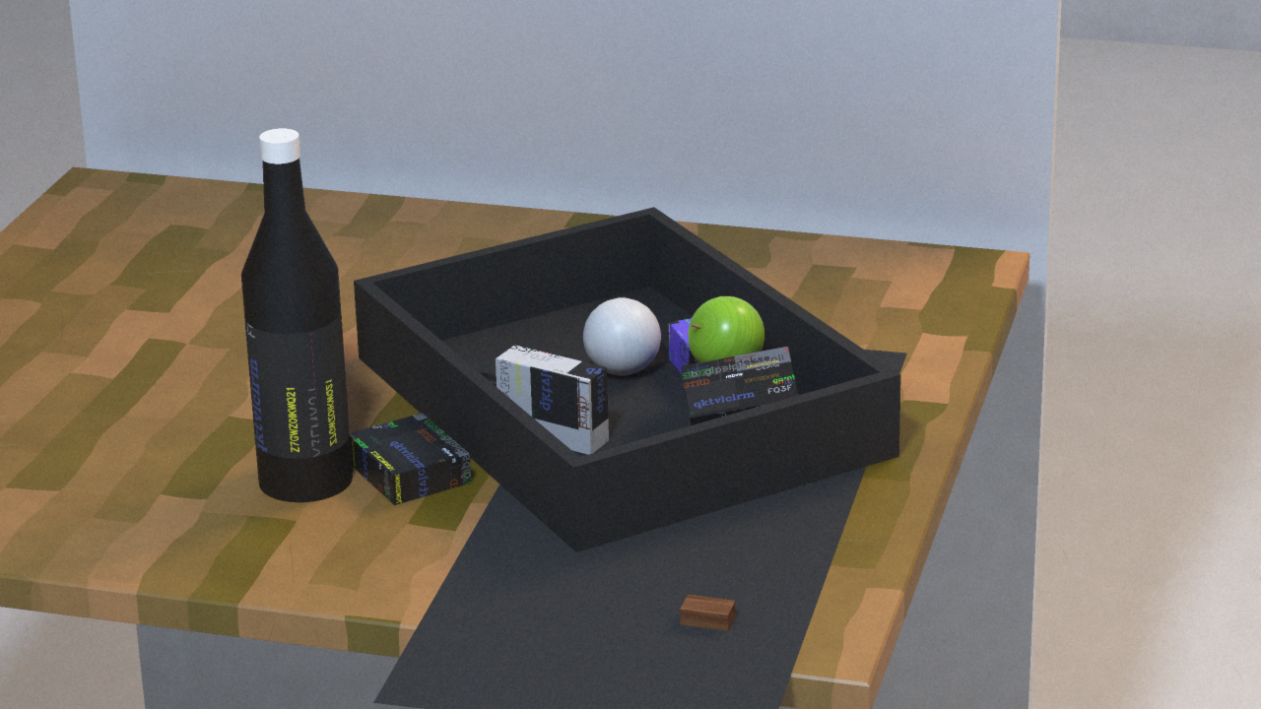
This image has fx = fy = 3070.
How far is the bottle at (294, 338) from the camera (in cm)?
252.0
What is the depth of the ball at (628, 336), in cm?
259.2
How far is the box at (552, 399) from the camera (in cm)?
260.8
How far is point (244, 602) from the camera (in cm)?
232.1
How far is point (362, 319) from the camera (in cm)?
266.3
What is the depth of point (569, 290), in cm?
276.2
